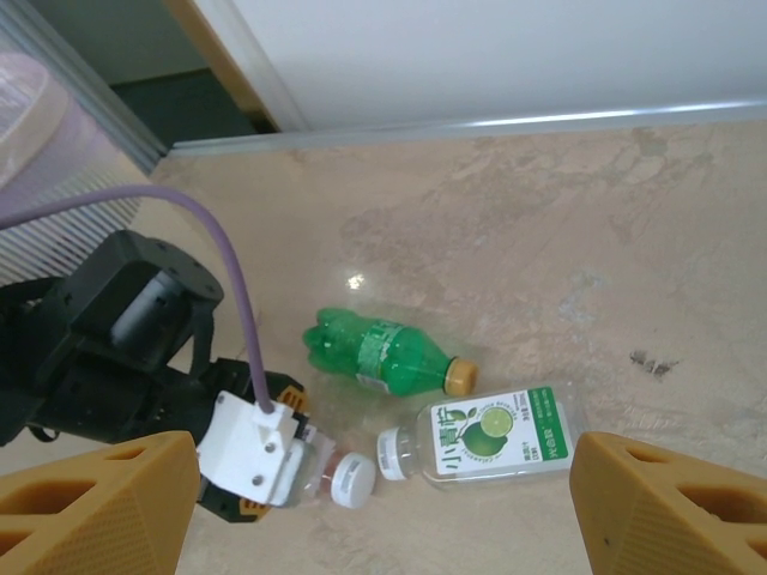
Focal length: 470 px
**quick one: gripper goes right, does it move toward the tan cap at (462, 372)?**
yes

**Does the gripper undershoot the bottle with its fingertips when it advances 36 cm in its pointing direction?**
no

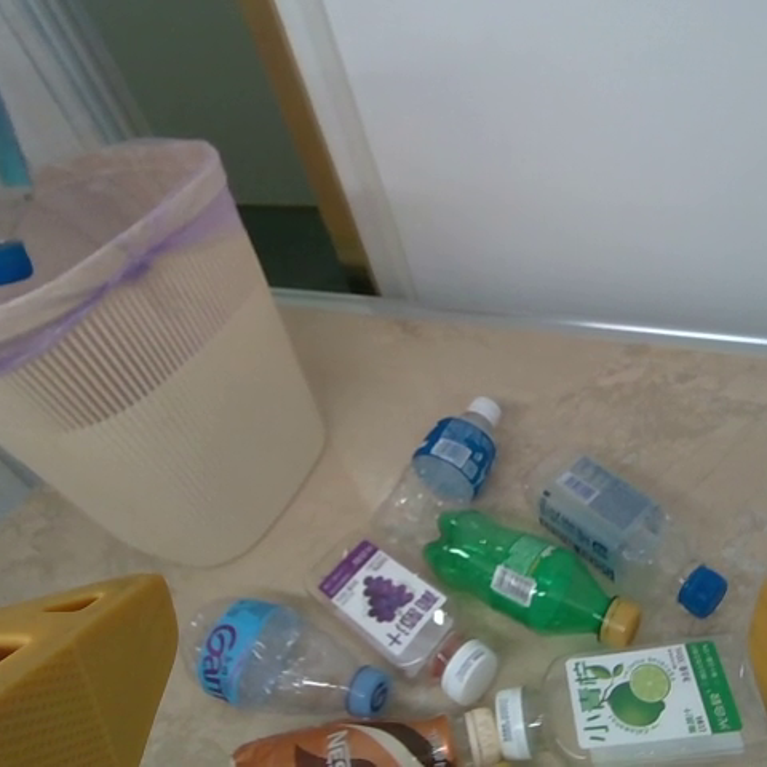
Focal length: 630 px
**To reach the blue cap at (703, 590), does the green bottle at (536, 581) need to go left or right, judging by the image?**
right

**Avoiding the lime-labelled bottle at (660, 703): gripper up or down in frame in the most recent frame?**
up

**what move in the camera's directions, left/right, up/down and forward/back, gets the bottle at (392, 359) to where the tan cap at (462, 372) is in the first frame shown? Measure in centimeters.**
5.5 right; 0.8 down; 1.3 back

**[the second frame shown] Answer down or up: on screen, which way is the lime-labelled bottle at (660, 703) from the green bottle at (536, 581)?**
down

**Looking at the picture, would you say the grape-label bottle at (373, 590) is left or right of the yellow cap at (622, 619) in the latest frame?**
left

